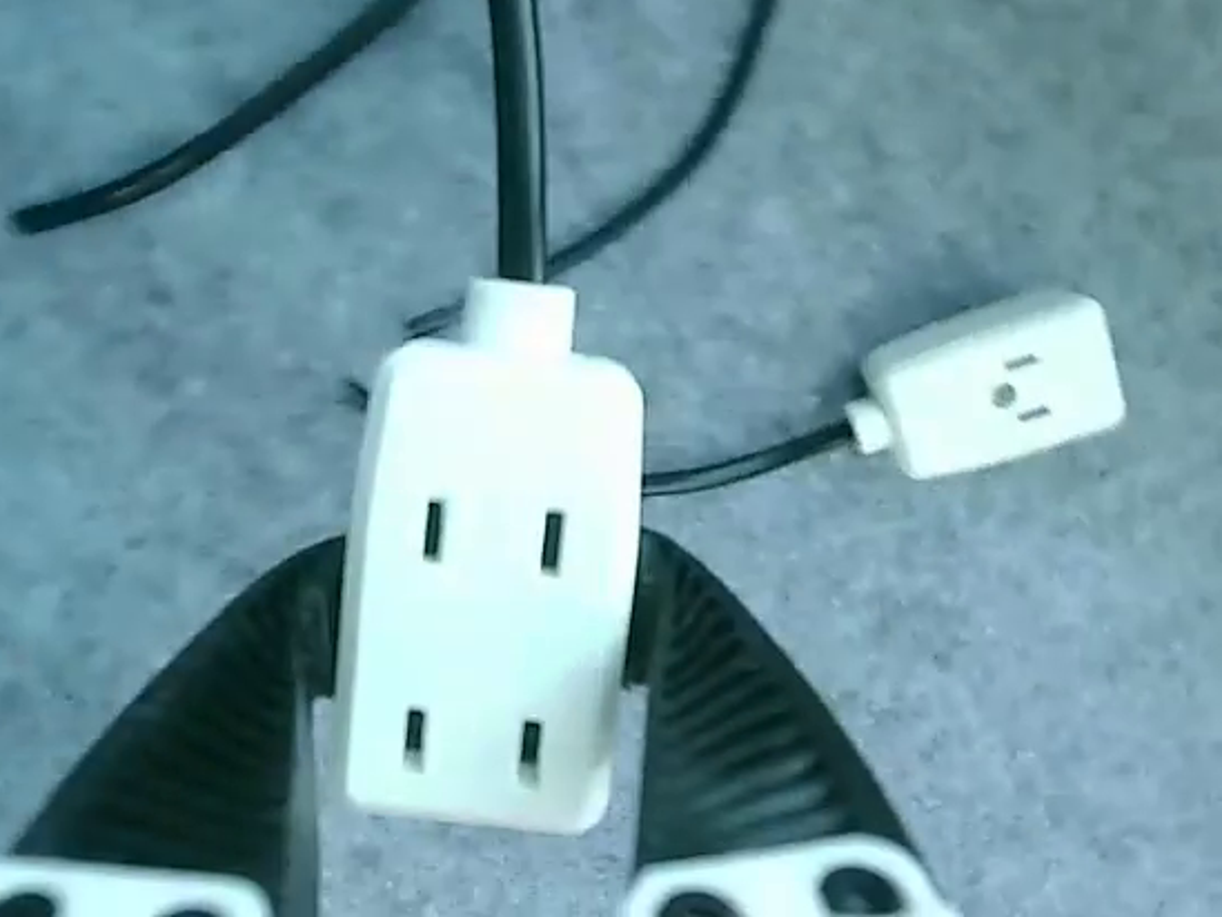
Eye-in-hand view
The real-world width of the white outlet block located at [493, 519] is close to 3.3 centimeters.
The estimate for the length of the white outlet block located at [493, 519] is 6.2 centimeters.
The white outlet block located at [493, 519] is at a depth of 11.5 centimeters.
